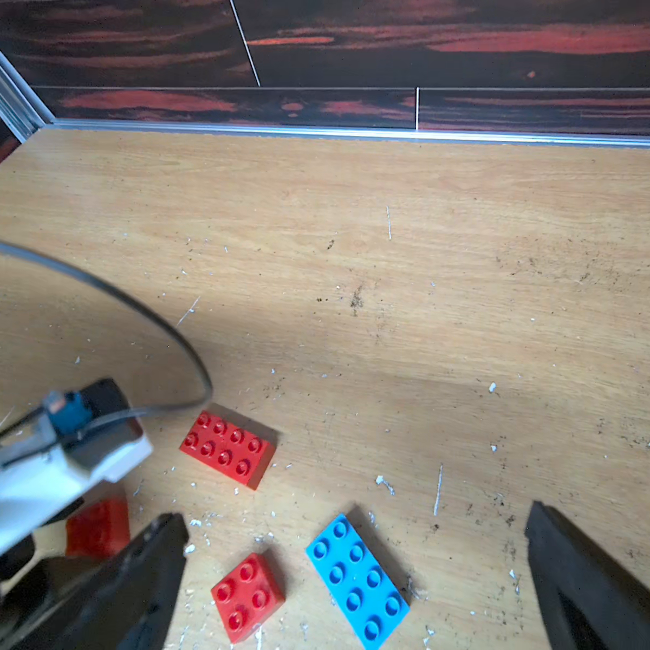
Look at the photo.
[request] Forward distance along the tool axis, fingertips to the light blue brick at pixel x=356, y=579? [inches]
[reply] 2.7
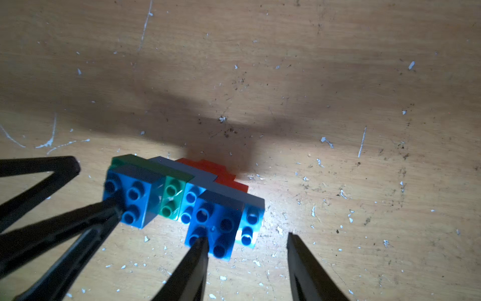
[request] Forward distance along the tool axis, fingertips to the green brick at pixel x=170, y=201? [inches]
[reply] 1.1
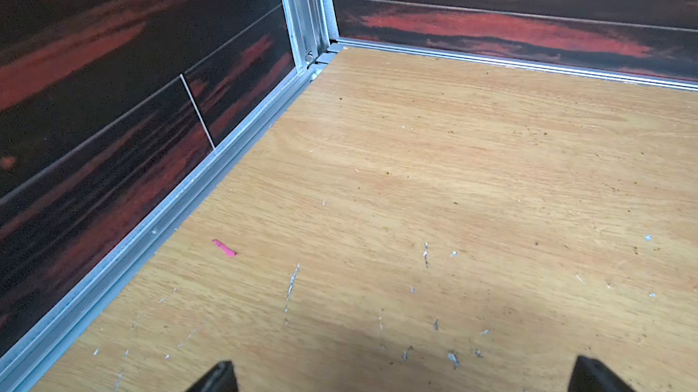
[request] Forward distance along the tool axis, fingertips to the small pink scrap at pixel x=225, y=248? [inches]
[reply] 5.1
